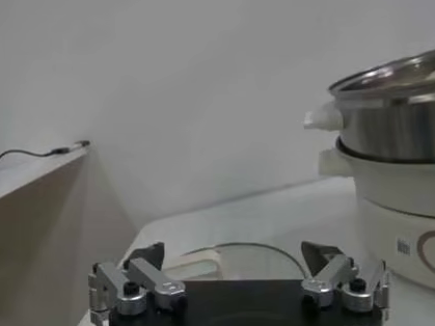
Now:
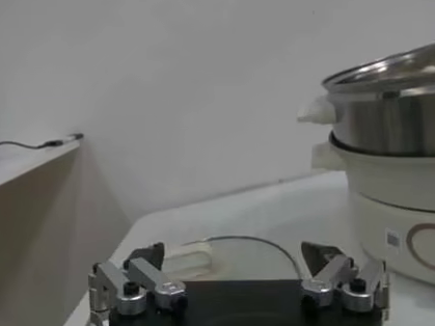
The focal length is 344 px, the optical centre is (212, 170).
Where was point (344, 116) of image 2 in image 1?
[351, 123]
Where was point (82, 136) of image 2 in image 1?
[88, 143]
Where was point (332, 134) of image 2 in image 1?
[339, 140]
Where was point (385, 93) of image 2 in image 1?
[393, 100]
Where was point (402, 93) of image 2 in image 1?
[410, 100]
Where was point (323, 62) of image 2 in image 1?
[328, 67]
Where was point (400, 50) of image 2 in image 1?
[406, 54]
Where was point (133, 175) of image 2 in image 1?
[139, 182]
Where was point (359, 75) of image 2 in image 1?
[365, 80]
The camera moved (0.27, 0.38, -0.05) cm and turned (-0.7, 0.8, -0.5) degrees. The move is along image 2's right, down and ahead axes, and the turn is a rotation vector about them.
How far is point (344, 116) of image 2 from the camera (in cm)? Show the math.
Match in image 1: (351, 123)
Lens distortion: small
Without the rotation = (351, 123) rotated by (0.7, -0.8, 0.5) degrees = (346, 120)
Disparity in y = 120 − 116 = 4 px, too small to triangulate
Depth by eye ≈ 36.8 cm
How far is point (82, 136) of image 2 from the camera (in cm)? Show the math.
Match in image 1: (88, 143)
Lens distortion: small
Without the rotation = (88, 143) rotated by (0.7, -0.8, 0.5) degrees = (83, 138)
Disparity in y = 138 − 136 = 2 px, too small to triangulate
Depth by eye ≈ 77.3 cm
